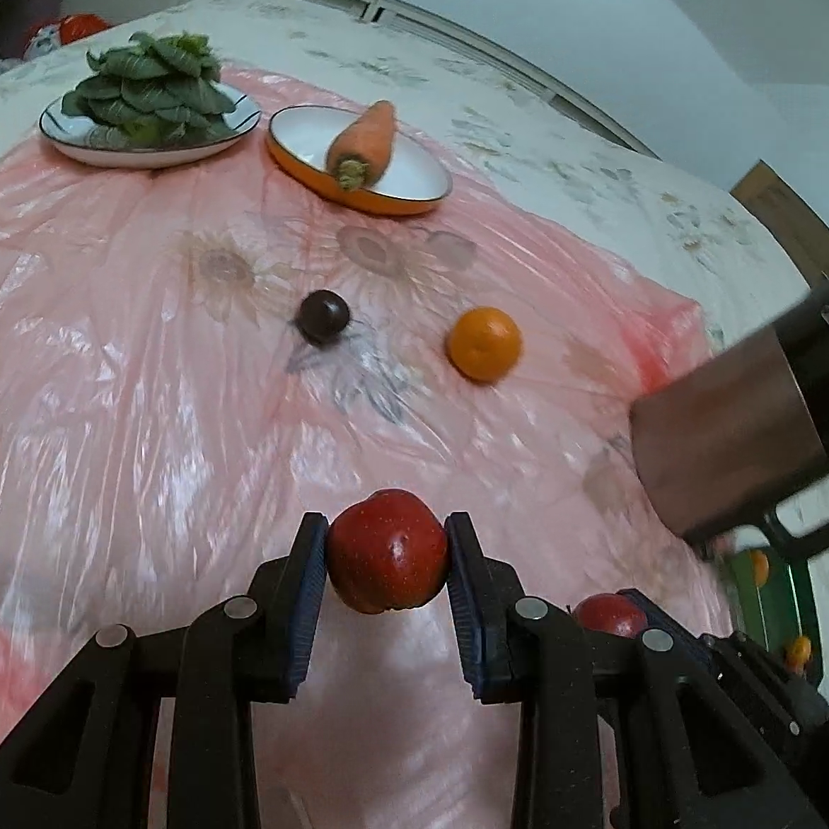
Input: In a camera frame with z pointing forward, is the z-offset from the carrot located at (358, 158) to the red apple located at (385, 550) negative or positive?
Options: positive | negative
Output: negative
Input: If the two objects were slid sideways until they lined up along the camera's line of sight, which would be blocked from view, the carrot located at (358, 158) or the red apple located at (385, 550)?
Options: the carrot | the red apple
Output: the carrot
